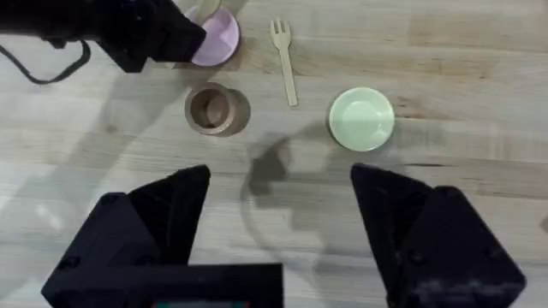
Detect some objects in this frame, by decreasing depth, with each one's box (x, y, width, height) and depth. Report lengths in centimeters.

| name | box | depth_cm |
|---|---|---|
| purple plate | [185, 7, 55, 60] | 39.8 |
| wooden fork | [271, 18, 27, 89] | 39.8 |
| light green bowl | [329, 87, 66, 64] | 39.2 |
| brown cup | [185, 83, 65, 54] | 39.0 |

